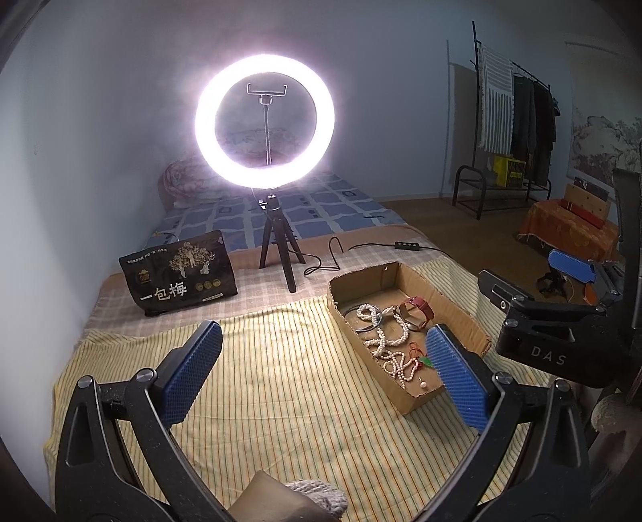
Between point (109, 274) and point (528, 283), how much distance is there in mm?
1819

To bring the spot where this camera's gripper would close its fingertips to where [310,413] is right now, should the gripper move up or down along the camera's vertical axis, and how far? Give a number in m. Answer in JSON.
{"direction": "down", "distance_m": 0.181}

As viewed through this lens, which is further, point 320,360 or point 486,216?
point 486,216

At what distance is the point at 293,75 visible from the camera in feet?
1.164

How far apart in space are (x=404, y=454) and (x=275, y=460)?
0.526 feet

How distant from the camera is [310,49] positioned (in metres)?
1.299

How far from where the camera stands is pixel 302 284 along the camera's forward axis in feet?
1.783

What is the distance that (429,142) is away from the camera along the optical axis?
1.876 meters

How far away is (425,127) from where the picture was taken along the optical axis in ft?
5.883

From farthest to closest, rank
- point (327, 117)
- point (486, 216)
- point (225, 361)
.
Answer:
point (486, 216), point (327, 117), point (225, 361)

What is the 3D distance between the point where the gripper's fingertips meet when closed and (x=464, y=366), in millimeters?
78

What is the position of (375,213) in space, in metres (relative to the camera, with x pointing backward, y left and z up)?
(-0.946, -0.210, 0.159)

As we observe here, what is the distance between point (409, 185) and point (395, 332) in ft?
6.261

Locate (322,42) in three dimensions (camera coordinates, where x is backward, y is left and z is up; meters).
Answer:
(-1.285, -0.009, 1.495)

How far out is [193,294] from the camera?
1.528ft

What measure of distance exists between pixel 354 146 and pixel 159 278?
168.7 centimetres

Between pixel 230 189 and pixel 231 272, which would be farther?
pixel 230 189

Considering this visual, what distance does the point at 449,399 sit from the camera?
0.277 metres

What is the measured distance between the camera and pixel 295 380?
1.091ft

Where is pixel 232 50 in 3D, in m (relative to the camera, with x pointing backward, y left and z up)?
(-1.142, 0.584, 1.339)

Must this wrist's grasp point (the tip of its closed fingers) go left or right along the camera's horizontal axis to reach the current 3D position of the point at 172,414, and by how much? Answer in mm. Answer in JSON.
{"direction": "left", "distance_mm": 49}

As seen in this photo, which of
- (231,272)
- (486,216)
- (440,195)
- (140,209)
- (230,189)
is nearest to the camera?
(231,272)

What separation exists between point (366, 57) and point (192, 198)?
1573 mm

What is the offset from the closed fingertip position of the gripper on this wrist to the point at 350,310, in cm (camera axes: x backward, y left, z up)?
(-31.9, -5.4, -7.1)

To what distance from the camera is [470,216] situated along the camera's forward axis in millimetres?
1749

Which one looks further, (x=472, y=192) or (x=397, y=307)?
(x=472, y=192)

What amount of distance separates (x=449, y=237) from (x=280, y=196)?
109.2cm
